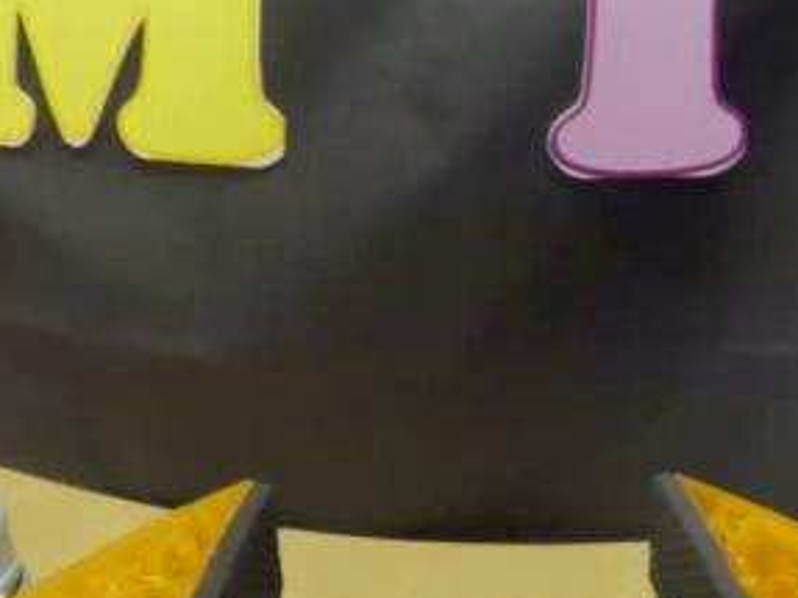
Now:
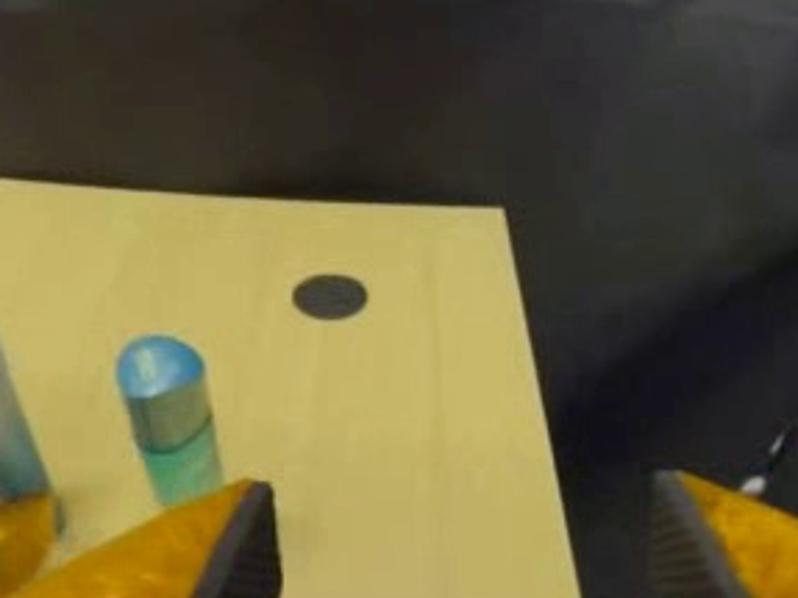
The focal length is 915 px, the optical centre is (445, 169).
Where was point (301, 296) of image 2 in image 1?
out of view
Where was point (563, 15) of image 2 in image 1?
[729, 369]
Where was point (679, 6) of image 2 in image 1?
out of view
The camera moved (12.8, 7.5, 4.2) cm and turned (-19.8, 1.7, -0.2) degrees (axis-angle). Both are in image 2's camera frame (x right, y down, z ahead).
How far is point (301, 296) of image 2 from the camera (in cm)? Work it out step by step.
Same point in image 1: out of view, so can't triangulate
Estimated depth ≈ 68.7 cm
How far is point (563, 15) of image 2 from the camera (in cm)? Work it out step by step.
Same point in image 1: (729, 369)
Lens distortion: too large to triangulate
Estimated depth ≈ 74.9 cm
